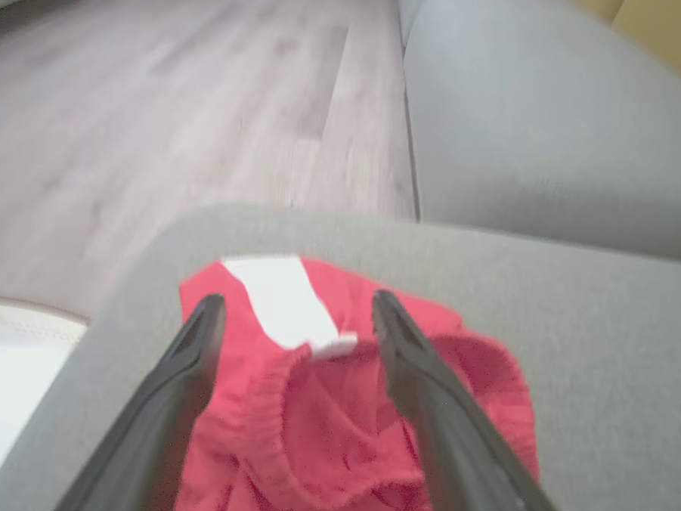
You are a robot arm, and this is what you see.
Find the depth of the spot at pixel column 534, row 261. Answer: ~34.2 cm
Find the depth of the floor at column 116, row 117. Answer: ~113.8 cm
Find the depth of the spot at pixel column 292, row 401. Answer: ~12.3 cm
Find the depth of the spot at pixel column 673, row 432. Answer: ~23.4 cm
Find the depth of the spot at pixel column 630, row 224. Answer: ~53.4 cm
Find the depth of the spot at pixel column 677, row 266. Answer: ~36.3 cm
